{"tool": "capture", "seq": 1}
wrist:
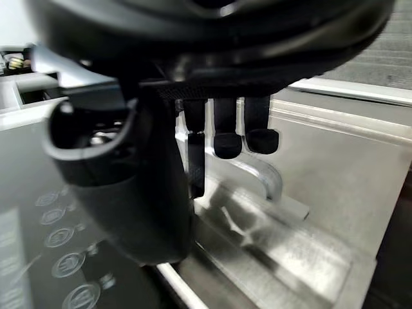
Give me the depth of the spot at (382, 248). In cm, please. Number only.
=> 12.4
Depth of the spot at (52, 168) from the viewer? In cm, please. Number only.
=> 19.3
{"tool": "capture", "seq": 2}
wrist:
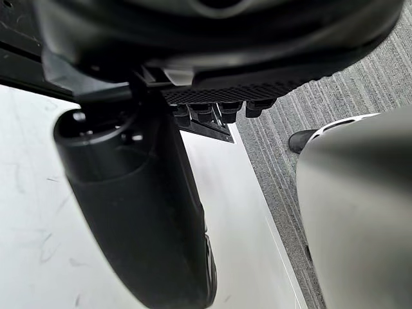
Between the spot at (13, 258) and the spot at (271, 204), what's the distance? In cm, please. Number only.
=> 59.4
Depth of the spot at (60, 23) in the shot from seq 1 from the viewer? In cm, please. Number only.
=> 4.2
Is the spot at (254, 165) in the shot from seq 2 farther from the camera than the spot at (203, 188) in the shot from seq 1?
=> yes
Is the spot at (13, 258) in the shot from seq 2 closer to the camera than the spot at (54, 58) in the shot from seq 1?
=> no
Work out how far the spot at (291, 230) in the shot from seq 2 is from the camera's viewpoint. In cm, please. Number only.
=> 57.5
